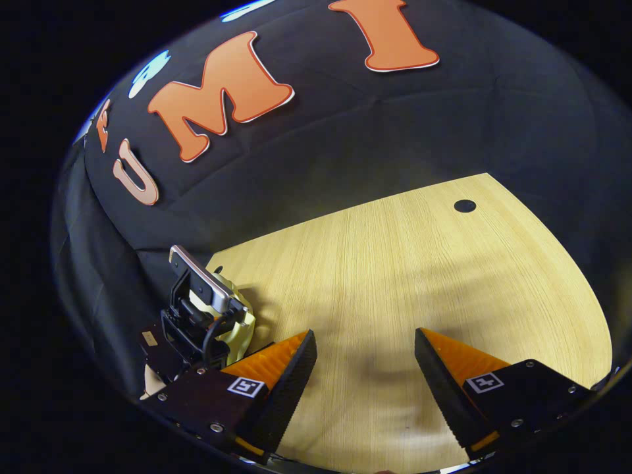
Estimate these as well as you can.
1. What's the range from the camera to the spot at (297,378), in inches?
3.8 inches, roughly.
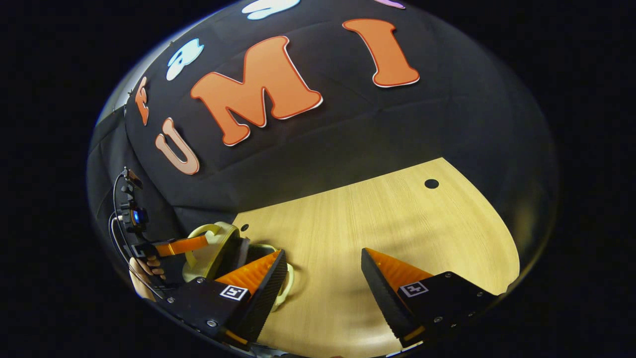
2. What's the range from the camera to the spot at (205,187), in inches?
24.7 inches, roughly.
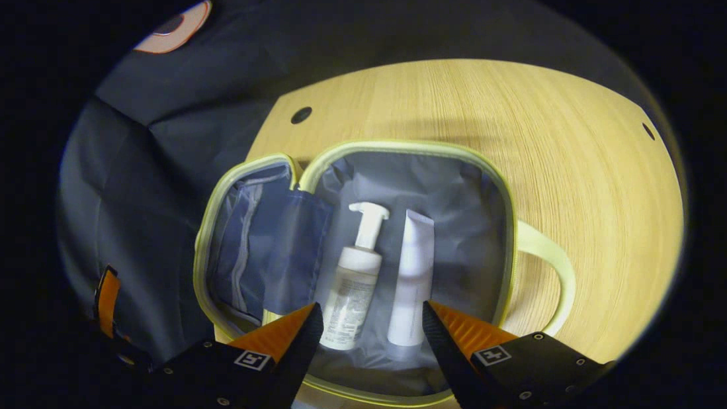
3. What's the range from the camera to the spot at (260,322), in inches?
9.3 inches, roughly.
